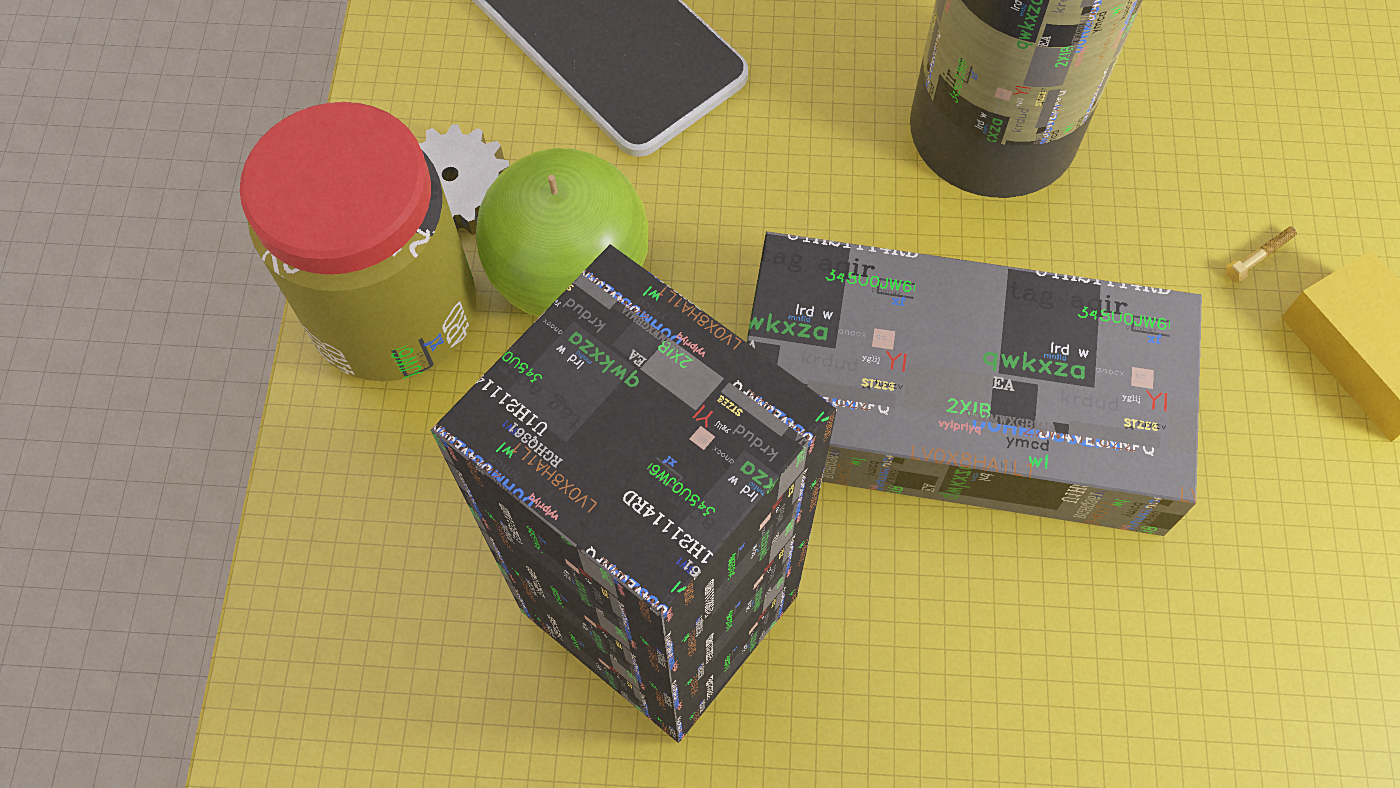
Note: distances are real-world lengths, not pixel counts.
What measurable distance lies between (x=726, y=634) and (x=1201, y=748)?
19.4 cm

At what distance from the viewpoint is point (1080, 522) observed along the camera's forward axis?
532mm

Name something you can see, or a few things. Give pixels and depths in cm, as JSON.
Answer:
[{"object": "jar", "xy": [359, 239], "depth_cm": 46.8}]

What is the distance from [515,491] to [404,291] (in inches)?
6.98

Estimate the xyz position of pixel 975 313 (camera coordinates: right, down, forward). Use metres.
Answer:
(0.107, -0.031, 0.526)

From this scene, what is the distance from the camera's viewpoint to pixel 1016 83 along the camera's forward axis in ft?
1.709

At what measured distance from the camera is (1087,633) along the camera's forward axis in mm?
515

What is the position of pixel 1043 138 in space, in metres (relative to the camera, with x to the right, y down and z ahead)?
(0.140, -0.104, 0.554)

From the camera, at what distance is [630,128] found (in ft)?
1.969

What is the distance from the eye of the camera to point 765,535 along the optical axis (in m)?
0.382

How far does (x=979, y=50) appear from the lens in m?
0.516

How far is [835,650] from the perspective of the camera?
51.3cm

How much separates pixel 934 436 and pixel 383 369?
0.219 meters

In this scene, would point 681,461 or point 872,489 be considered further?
point 872,489

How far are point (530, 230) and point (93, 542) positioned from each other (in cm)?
88.6

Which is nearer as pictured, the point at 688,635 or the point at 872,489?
the point at 688,635

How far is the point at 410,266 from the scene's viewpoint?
0.489 m

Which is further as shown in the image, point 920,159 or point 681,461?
point 920,159
